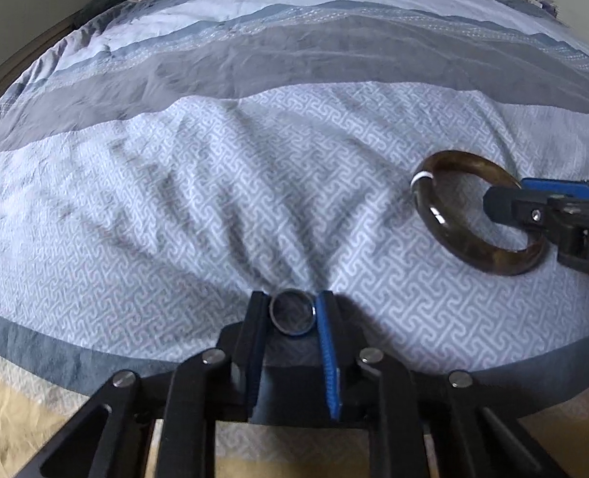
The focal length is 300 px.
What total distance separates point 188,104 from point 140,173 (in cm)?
6.7

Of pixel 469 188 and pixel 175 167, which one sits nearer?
pixel 469 188

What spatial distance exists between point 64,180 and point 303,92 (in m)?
0.181

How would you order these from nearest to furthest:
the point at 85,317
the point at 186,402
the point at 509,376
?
1. the point at 186,402
2. the point at 509,376
3. the point at 85,317

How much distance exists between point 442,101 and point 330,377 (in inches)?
6.94

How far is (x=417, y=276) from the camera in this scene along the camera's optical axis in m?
0.105

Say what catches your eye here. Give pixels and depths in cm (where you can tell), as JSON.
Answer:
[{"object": "bed", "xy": [201, 197], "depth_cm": 13.4}, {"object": "small metal ring", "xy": [293, 319]}]

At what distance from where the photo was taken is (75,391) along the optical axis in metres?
0.090

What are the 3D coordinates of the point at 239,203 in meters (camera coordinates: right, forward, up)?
(-0.024, 0.130, 0.016)

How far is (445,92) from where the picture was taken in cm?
16.5

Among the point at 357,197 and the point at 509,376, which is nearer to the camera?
the point at 509,376

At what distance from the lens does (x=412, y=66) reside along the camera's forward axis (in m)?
0.186

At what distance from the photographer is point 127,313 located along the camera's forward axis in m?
0.107

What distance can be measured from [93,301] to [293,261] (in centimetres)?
9.3

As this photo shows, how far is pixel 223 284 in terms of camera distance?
11.2 centimetres

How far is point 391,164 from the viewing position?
0.447ft

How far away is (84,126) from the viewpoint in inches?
8.18

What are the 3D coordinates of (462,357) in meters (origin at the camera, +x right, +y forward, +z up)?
(0.059, 0.087, -0.043)
